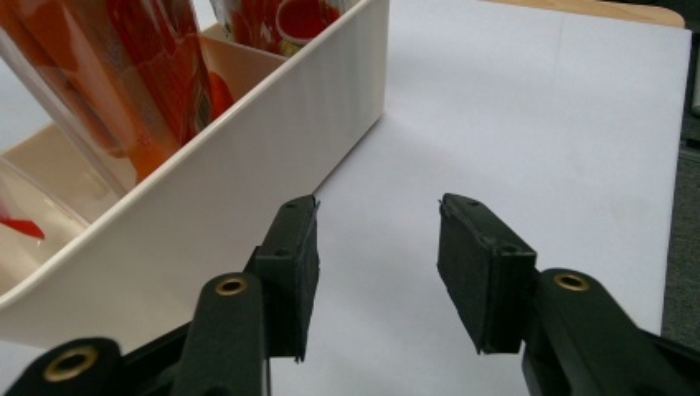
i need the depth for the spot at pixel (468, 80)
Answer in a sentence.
From the lens, the spot at pixel (468, 80) is about 272 mm away.

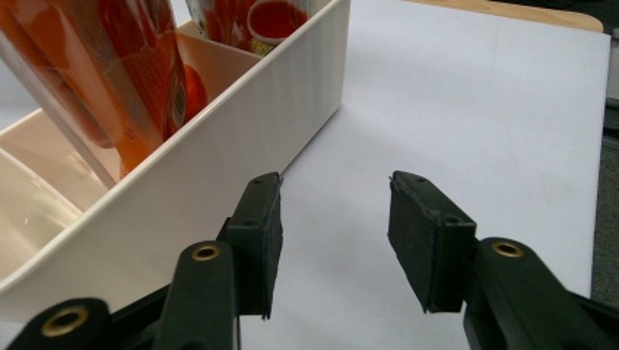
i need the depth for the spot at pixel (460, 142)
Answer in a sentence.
From the lens, the spot at pixel (460, 142) is about 221 mm away.

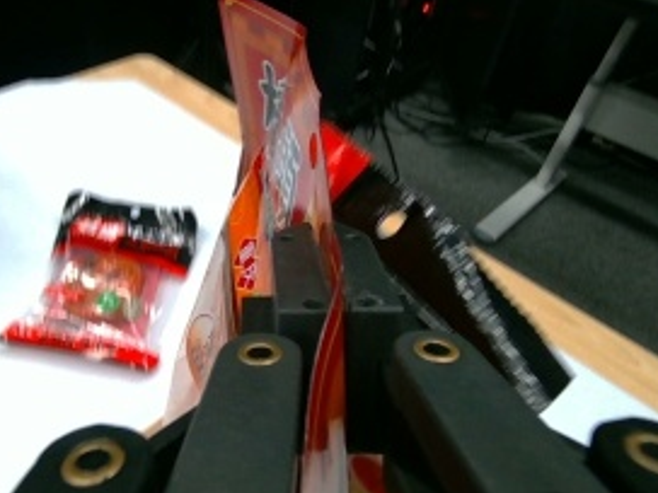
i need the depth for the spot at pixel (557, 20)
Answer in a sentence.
From the lens, the spot at pixel (557, 20) is about 1877 mm away.

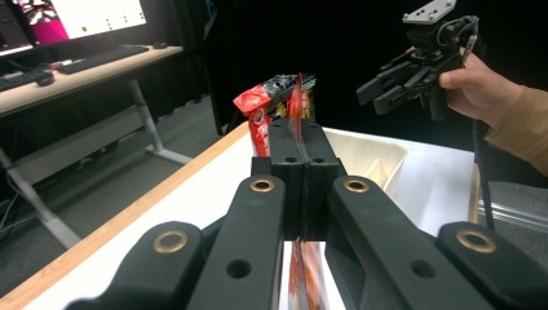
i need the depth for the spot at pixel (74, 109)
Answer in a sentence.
From the lens, the spot at pixel (74, 109) is about 1872 mm away.

